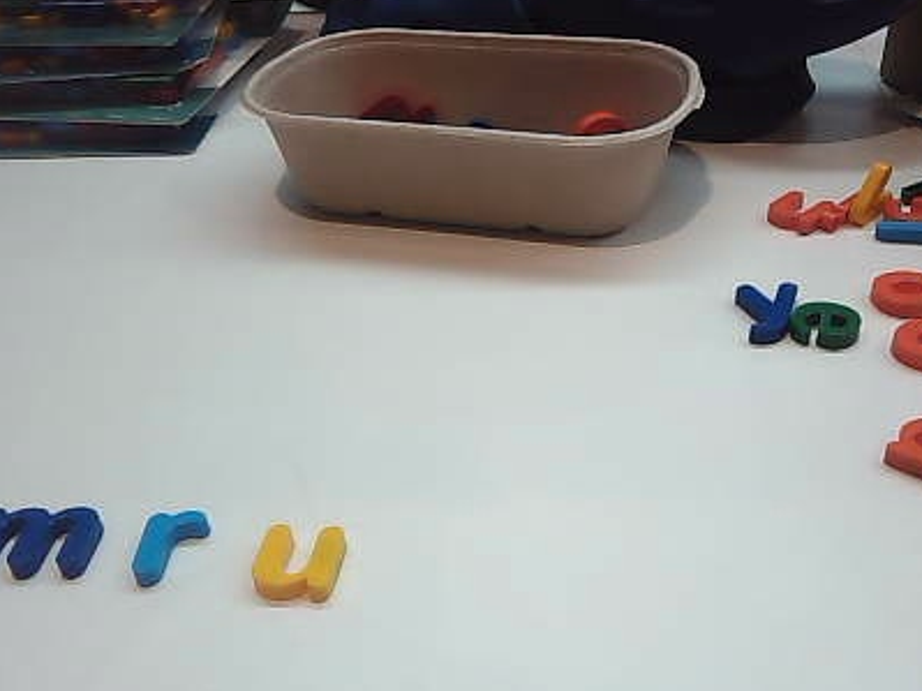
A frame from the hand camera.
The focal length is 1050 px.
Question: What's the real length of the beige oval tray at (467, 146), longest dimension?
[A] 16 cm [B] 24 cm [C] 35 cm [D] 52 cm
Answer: A

